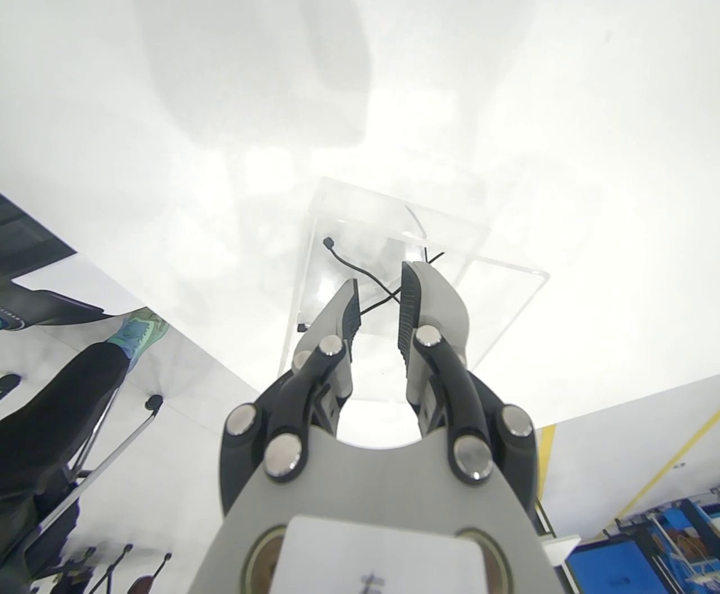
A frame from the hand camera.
Pick the farther one: the surface at (612, 556) or the surface at (637, 365). -> The surface at (612, 556) is further.
The surface at (529, 489) vs the surface at (496, 271), which is nearer the lens? -> The surface at (529, 489), it seems.
With the surface at (632, 332) as zero, what's the depth of the surface at (560, 408)? -> The surface at (560, 408) is farther by 5.5 centimetres.
Find the distance between the surface at (637, 365) and the surface at (496, 271). -> About 19.4 centimetres apart.
Let me know the depth of the surface at (478, 370). -> The camera is 20.3 centimetres from the surface at (478, 370).
